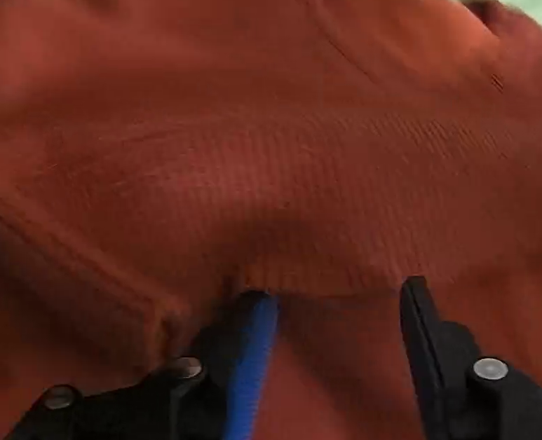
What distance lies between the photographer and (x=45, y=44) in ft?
0.485

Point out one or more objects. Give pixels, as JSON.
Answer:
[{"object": "orange-red ribbed garment", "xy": [317, 125]}]

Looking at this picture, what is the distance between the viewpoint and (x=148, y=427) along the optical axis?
0.221 ft

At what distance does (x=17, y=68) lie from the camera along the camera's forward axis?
140 mm

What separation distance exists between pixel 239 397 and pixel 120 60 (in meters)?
0.136

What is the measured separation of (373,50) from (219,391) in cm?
19.7

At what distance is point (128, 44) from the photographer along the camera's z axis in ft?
0.530

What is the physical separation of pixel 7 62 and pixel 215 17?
0.101 metres

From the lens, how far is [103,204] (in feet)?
0.387

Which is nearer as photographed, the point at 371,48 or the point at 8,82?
the point at 8,82

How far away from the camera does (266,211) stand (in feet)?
0.413

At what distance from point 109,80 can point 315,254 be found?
0.102m

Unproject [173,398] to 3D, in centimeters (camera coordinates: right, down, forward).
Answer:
(-1.9, 3.3, 7.4)

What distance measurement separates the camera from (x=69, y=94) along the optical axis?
144 millimetres

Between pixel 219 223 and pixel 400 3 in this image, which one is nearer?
pixel 219 223

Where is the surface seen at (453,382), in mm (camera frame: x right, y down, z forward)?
(34, 32, 74)

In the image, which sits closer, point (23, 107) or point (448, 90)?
point (23, 107)

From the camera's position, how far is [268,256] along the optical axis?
128mm
